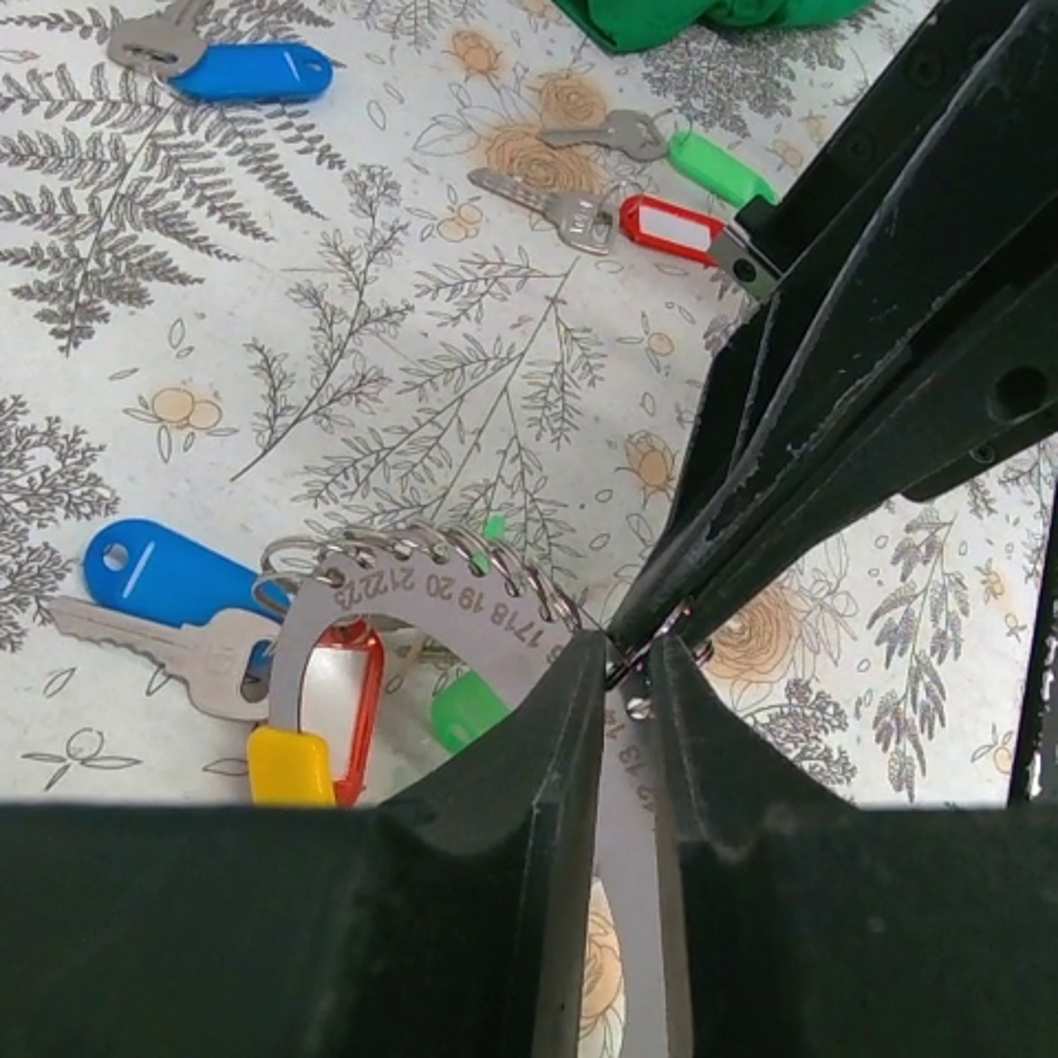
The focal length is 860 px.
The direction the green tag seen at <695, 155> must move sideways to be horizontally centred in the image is left.
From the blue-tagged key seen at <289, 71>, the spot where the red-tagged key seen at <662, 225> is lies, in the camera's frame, 11.8 centimeters to the right, 3.3 centimeters down and 4.4 centimeters forward.
